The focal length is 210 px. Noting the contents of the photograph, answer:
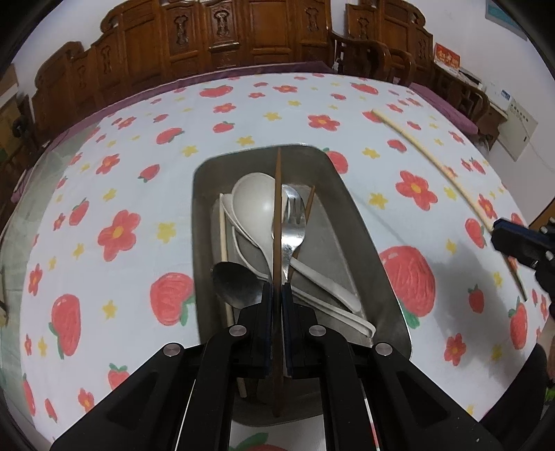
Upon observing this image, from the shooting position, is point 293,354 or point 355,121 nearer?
point 293,354

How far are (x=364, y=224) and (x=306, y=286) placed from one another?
6.9 centimetres

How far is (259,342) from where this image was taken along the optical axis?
77mm

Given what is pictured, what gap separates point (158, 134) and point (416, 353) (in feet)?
1.55

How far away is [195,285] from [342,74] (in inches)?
43.62

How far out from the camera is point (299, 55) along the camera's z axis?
0.85 metres

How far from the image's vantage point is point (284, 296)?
0.357 ft

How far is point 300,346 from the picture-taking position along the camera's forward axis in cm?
7.4

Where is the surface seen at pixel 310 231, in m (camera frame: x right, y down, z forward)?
(0.032, -0.004, 0.202)

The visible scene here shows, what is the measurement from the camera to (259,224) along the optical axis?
0.18 metres

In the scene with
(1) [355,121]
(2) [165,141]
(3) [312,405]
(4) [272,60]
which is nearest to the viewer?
(3) [312,405]

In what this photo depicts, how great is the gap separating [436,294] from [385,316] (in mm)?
89

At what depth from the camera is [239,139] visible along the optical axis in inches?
11.15

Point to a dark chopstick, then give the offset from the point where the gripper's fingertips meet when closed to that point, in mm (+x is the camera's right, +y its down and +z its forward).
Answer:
(277, 222), offset (1, -44, 19)

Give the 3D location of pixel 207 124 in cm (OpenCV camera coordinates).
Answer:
(-11.7, -18.8, 31.2)

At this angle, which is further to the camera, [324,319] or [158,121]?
[158,121]

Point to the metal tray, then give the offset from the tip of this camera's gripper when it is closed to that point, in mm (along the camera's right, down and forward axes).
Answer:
(367, 243), offset (65, -30, 14)

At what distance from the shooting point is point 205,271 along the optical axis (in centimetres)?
15.0

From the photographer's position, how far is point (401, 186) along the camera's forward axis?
0.24m
